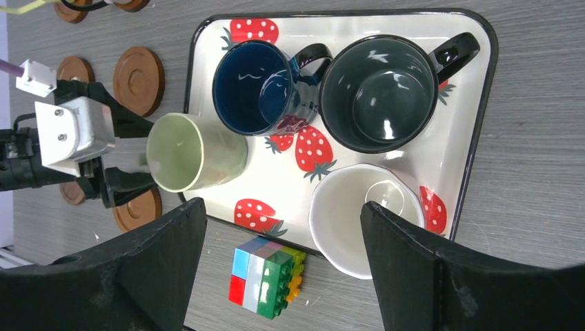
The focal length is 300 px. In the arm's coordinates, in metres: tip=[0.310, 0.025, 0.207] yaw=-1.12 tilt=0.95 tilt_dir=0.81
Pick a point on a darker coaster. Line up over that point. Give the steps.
Darker coaster: at (139, 72)
Going straight down, the gripper lands at: (337, 191)
Offset right in the image ~ -0.347 m
Offset up in the image ~ 0.167 m
Image right, in the arm's axes = (cos(yaw), sin(yaw)) = (cos(-1.12), sin(-1.12)) = (0.436, -0.900)
Image up, in the arm's axes = (-sin(yaw), cos(yaw)) = (0.900, 0.436)
Move = offset right * image right + offset up * image up = -0.347 * (0.436, -0.900) + 0.167 * (0.900, 0.436) = (-0.001, 0.385) m
Goal = tip + move = (0.310, 0.025) + (-0.001, 0.385) = (0.309, 0.410) m
Distance to move = sqrt((-0.001)**2 + 0.385**2) = 0.385 m
Lined up before the move (within 0.02 m)? 0.385 >= 0.02, so no
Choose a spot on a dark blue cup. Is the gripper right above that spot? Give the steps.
Dark blue cup: at (265, 84)
Going straight down, the gripper lands at: (337, 191)
Offset right in the image ~ -0.108 m
Offset up in the image ~ 0.116 m
Image right, in the arm's axes = (cos(yaw), sin(yaw)) = (cos(-1.12), sin(-1.12)) = (0.436, -0.900)
Image up, in the arm's axes = (-sin(yaw), cos(yaw)) = (0.900, 0.436)
Move = offset right * image right + offset up * image up = -0.108 * (0.436, -0.900) + 0.116 * (0.900, 0.436) = (0.057, 0.148) m
Goal = tip + move = (0.310, 0.025) + (0.057, 0.148) = (0.367, 0.173) m
Distance to move = sqrt(0.057**2 + 0.148**2) = 0.159 m
Lined up (within 0.02 m)? 0.159 >= 0.02, so no
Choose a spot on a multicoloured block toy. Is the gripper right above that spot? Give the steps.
Multicoloured block toy: at (267, 267)
Going straight down, the gripper lands at: (337, 191)
Offset right in the image ~ -0.088 m
Offset up in the image ~ -0.086 m
Image right, in the arm's axes = (cos(yaw), sin(yaw)) = (cos(-1.12), sin(-1.12)) = (0.436, -0.900)
Image up, in the arm's axes = (-sin(yaw), cos(yaw)) = (0.900, 0.436)
Move = offset right * image right + offset up * image up = -0.088 * (0.436, -0.900) + (-0.086) * (0.900, 0.436) = (-0.116, 0.042) m
Goal = tip + move = (0.310, 0.025) + (-0.116, 0.042) = (0.194, 0.067) m
Distance to move = sqrt((-0.116)**2 + 0.042**2) = 0.123 m
Lined up (within 0.02 m)? 0.123 >= 0.02, so no
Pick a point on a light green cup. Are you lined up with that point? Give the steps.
Light green cup: at (181, 139)
Going straight down, the gripper lands at: (337, 191)
Offset right in the image ~ -0.200 m
Offset up in the image ~ 0.051 m
Image right, in the arm's axes = (cos(yaw), sin(yaw)) = (cos(-1.12), sin(-1.12)) = (0.436, -0.900)
Image up, in the arm's axes = (-sin(yaw), cos(yaw)) = (0.900, 0.436)
Move = offset right * image right + offset up * image up = -0.200 * (0.436, -0.900) + 0.051 * (0.900, 0.436) = (-0.041, 0.202) m
Goal = tip + move = (0.310, 0.025) + (-0.041, 0.202) = (0.269, 0.227) m
Distance to move = sqrt((-0.041)**2 + 0.202**2) = 0.206 m
Lined up (within 0.02 m)? 0.206 >= 0.02, so no
